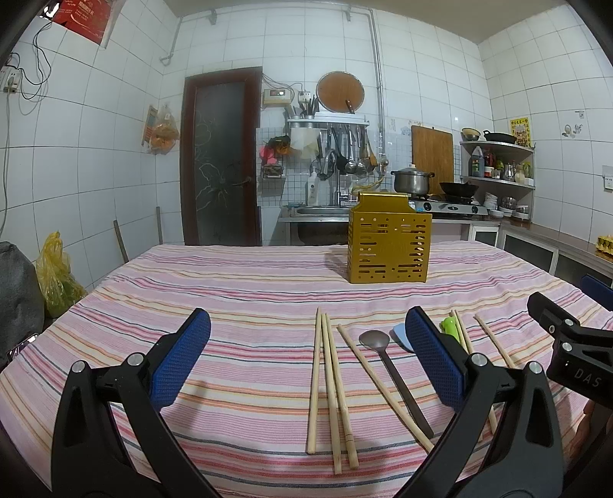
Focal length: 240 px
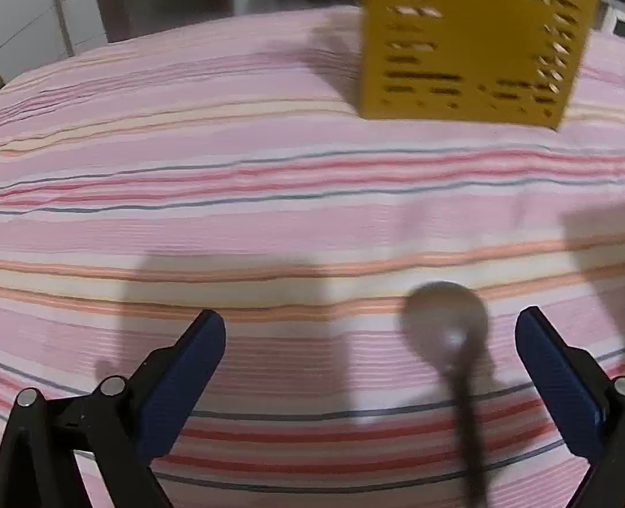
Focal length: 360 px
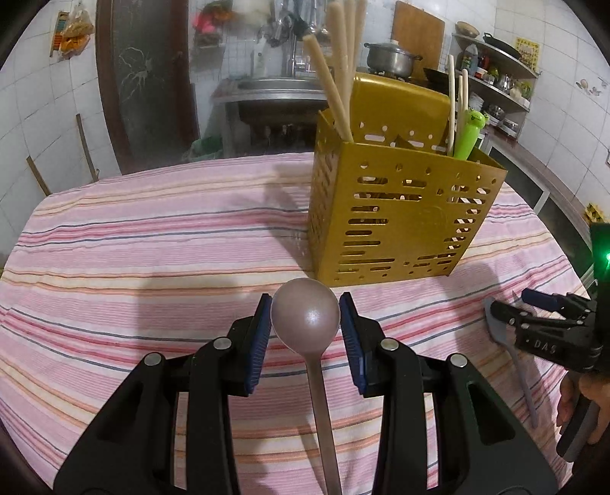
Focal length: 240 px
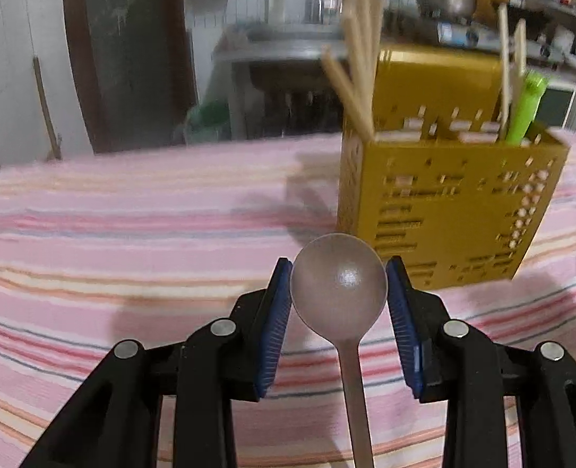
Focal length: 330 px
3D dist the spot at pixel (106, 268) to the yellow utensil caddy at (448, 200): 0.28 m
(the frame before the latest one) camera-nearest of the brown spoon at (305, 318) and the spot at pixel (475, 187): the brown spoon at (305, 318)
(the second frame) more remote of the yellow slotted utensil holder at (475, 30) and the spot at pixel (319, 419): the yellow slotted utensil holder at (475, 30)
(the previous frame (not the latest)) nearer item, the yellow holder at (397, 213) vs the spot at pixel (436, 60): the yellow holder at (397, 213)
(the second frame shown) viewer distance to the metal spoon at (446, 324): 0.14 m
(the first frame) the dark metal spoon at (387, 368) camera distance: 0.21 m
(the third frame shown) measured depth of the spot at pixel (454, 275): 0.22 m
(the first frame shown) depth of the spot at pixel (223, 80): 1.45 m
